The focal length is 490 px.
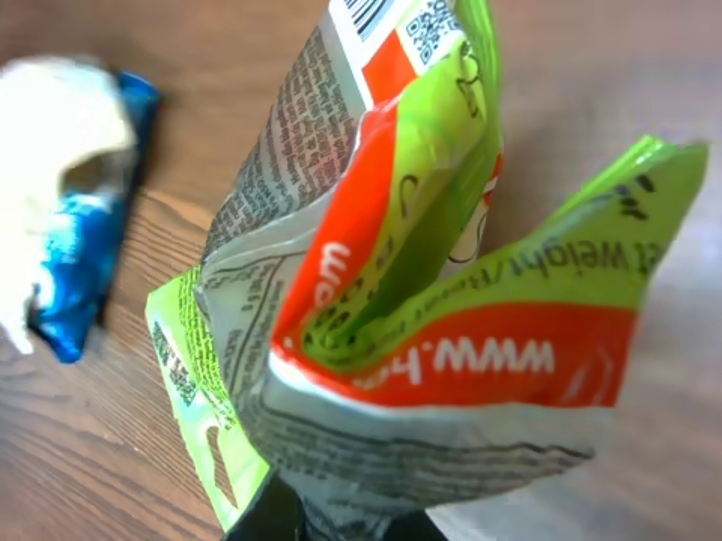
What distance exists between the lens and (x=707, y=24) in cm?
17.9

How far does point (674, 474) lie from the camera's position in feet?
0.569

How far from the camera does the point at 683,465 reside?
17.3cm

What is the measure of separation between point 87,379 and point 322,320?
1.102 ft

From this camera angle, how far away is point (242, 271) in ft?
0.295

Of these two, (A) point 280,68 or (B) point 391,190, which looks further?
(A) point 280,68

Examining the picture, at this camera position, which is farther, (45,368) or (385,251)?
(45,368)

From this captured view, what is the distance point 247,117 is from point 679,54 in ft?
0.681

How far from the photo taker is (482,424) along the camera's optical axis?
0.202ft

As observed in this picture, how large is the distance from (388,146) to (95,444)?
34.3cm

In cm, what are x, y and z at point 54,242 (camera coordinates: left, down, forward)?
(19.3, -1.8, 29.6)

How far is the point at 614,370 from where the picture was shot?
0.215 feet

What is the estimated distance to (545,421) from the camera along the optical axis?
0.208 feet

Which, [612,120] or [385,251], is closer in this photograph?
[385,251]

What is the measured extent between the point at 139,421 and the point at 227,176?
16.7 centimetres

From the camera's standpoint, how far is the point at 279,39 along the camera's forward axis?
0.899ft

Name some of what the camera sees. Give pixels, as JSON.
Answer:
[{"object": "printed code", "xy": [376, 18]}]

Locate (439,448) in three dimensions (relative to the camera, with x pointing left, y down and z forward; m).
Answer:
(-0.010, 0.022, 0.061)
